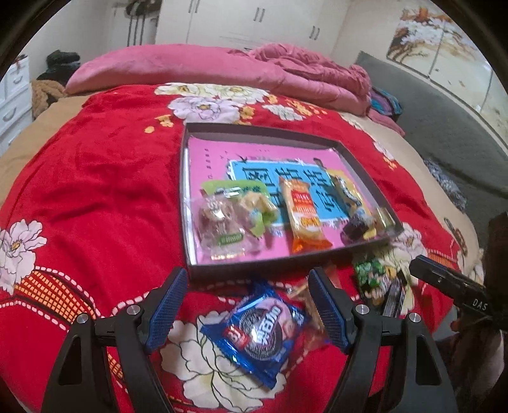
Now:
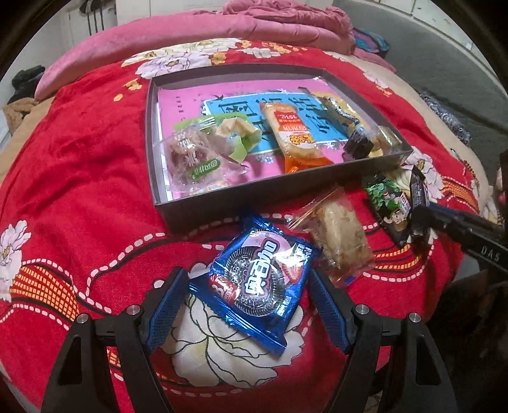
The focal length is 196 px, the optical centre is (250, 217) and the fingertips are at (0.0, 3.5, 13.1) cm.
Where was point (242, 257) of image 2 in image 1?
[254, 315]
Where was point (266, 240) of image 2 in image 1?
[273, 306]
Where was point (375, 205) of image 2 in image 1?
[360, 281]
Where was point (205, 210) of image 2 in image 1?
[224, 272]
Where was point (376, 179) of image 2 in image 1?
[366, 258]
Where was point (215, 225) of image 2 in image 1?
[230, 283]
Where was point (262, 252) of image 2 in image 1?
[269, 314]
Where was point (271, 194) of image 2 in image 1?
[278, 266]
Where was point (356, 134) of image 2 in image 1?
[356, 218]
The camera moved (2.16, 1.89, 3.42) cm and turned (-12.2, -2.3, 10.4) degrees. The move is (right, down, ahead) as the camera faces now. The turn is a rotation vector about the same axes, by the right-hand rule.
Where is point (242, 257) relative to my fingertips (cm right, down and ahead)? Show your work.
Same point in image 1: (254, 315)
Lens distortion: too large to triangulate
Depth ≈ 11.5 cm
Right of the camera = (x - centre x) × depth / focal length = (242 - 250) × 11.5 / 196 = -0.5 cm
Down from the camera = (y - centre y) × depth / focal length = (257 - 217) × 11.5 / 196 = 2.3 cm
From the fingertips = (right, down, depth) - fingertips = (-0.5, 2.3, 11.5) - (0.0, 3.5, 13.1) = (-0.5, -1.2, -1.6) cm
Would closing now pinch that exact spot? maybe
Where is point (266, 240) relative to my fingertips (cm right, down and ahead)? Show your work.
Same point in image 1: (273, 306)
Lens distortion: too large to triangulate
Depth ≈ 12.0 cm
Right of the camera = (x - centre x) × depth / focal length = (266 - 250) × 12.0 / 196 = 1.0 cm
Down from the camera = (y - centre y) × depth / focal length = (240 - 217) × 12.0 / 196 = 1.4 cm
From the fingertips = (right, down, depth) - fingertips = (1.0, 1.4, 12.0) - (0.0, 3.5, 13.1) = (1.0, -2.1, -1.1) cm
Would closing now pinch that exact spot? no
